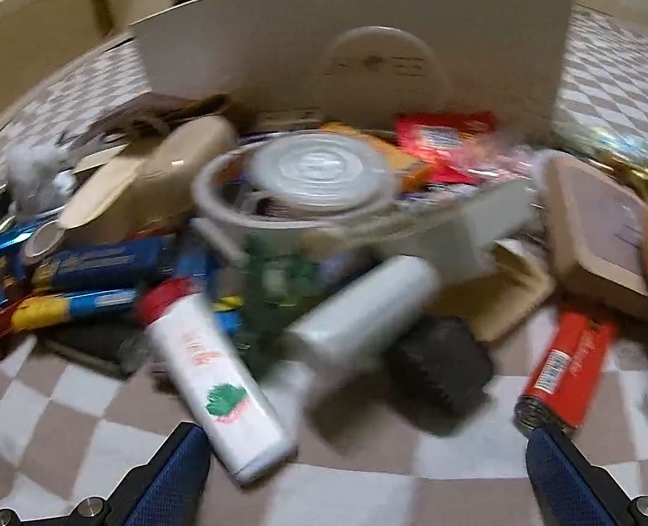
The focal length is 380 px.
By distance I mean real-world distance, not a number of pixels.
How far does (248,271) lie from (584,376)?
119 millimetres

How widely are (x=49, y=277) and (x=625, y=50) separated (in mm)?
948

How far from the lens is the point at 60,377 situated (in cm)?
13.9

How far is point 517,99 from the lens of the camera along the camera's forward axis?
7.90 inches

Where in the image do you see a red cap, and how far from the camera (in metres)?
(165, 301), 0.133 metres

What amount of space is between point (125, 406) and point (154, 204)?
0.316 ft

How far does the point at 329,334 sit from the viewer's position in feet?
0.314

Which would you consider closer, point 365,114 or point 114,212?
point 114,212

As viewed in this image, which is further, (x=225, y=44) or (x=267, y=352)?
(x=225, y=44)

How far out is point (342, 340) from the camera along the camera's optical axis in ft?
0.312

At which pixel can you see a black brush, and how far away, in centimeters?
(440,369), 10.1 centimeters

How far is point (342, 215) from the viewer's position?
0.439 ft

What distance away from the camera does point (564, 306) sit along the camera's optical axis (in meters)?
0.124

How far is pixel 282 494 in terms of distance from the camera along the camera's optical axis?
0.311ft

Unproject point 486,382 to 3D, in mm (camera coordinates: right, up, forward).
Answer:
(49, -36, 103)

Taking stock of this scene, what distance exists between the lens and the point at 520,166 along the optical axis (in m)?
0.182

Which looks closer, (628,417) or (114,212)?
(628,417)

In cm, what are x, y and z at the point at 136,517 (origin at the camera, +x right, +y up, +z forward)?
(-4.4, -5.3, 6.1)

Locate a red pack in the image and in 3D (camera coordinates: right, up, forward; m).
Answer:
(568, 369), at (0.081, -0.033, 0.101)

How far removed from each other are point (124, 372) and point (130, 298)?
1.23 inches
